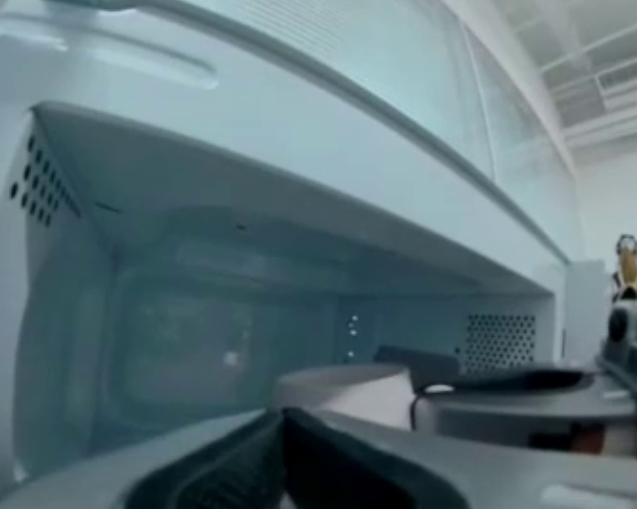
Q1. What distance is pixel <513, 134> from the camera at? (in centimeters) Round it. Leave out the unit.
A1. 146

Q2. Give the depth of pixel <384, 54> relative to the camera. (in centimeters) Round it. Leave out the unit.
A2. 81

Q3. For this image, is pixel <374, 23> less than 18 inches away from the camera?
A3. Nope

